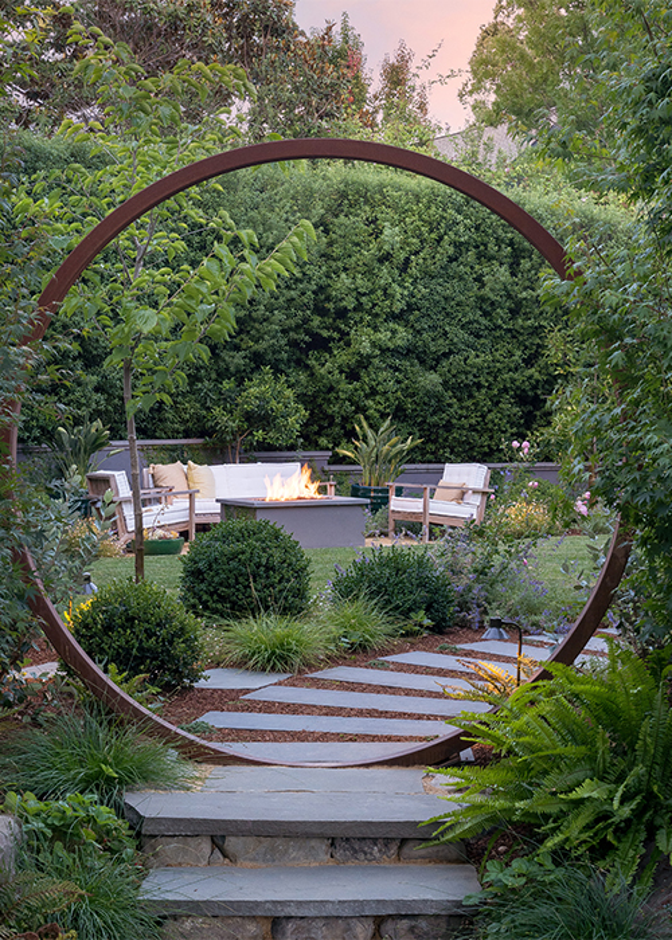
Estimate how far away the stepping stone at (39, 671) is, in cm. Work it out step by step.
Endpoints: (20, 674), (59, 666)
Actual span ≈ 20.2 cm
Span in pixels = sqrt((59 - 20)^2 + (674 - 666)^2) = 40 px
Focal length ≈ 830 px
Distance from the camera = focal length * actual span / span in pixels = 830 * 20.2 / 40 = 419.1 cm
